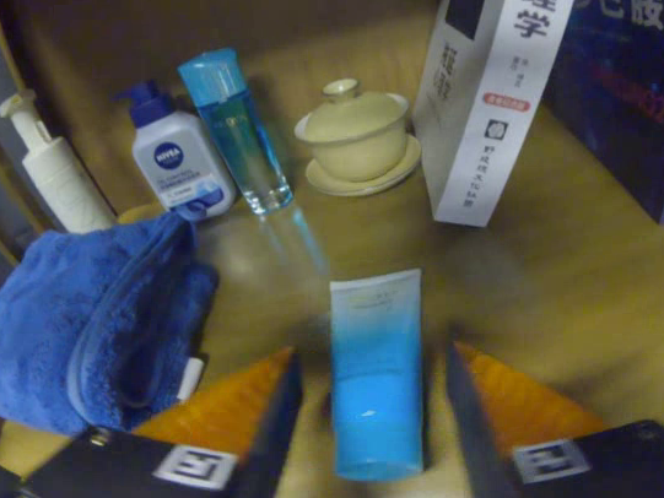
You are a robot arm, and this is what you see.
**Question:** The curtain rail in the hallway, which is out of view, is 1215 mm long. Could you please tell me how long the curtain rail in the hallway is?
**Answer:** The curtain rail in the hallway is 1215 mm long.

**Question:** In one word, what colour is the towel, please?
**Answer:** Blue

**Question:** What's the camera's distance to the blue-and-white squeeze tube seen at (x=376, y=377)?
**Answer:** 0.143 metres

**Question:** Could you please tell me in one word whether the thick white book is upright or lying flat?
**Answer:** Upright

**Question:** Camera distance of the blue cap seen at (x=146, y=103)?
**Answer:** 0.252 metres

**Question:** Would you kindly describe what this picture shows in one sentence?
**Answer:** A gripper with orange fingers is positioned around a white and blue tube on a wooden surface, with a towel, several bottles, a lidded cup on a saucer and a book nearby.

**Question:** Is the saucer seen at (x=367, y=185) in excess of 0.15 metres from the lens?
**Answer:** Yes

